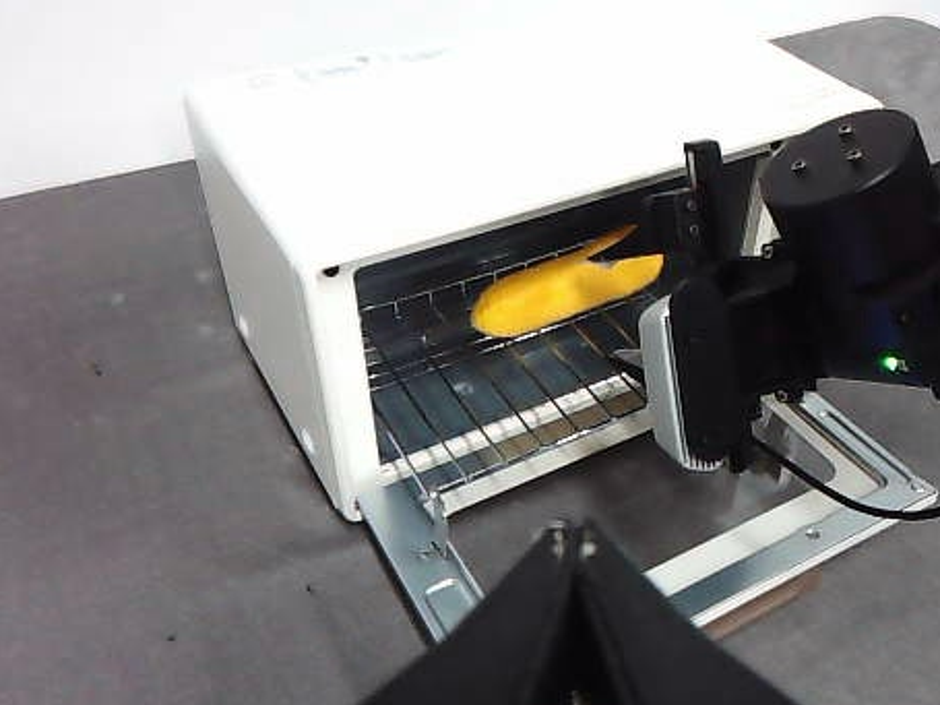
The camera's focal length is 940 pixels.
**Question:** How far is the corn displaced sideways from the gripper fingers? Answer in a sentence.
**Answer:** Centering the tool tip on the corn calls for a sideways translation of 9 mm to the left.

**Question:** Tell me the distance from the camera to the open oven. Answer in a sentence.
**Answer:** In camera coordinates, the open oven has a depth of 435 mm.

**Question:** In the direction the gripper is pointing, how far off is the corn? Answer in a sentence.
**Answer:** The approach depth from the fingertips to the corn is about 392 mm.

